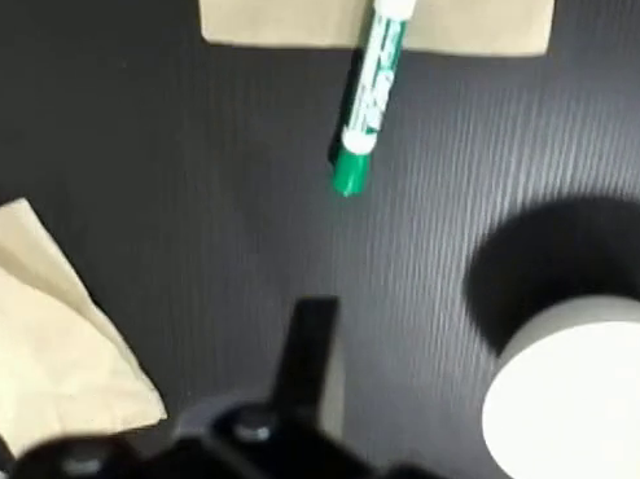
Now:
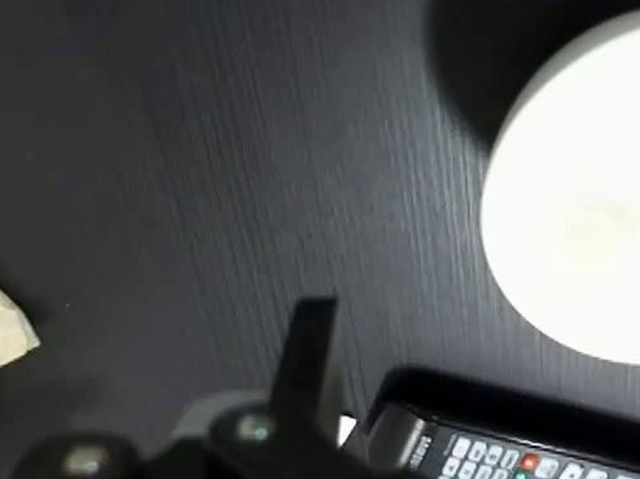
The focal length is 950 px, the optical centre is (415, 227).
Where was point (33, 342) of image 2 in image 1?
[162, 415]
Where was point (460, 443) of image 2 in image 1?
out of view
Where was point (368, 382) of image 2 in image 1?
out of view
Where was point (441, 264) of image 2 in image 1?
[444, 408]
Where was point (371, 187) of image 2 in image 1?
[410, 356]
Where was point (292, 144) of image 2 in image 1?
[367, 324]
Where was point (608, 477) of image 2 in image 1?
out of view
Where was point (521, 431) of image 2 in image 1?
out of view
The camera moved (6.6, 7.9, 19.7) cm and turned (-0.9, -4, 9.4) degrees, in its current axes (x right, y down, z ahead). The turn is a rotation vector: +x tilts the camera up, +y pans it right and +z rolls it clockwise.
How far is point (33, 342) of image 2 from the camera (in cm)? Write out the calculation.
Match in image 1: (162, 415)
Lens distortion: small
Without the rotation = (162, 415) rotated by (0.9, 4, -9.4) degrees = (264, 430)
Parallax in x = 264 − 33 = 231 px
Pixels from centre = 264 − 415 = -151 px
Depth = (focal length × move right − pixels from centre × move ahead) ÷ parallax = (950 × 6.6 − (-151) × 19.7) ÷ 231 = (6270 − (-2974.7)) ÷ 231 = 9244.7 ÷ 231 = 40.0 cm
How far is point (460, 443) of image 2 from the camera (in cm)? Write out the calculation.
Match in image 1: out of view, so can't triangulate
Depth by eye ≈ 41.8 cm
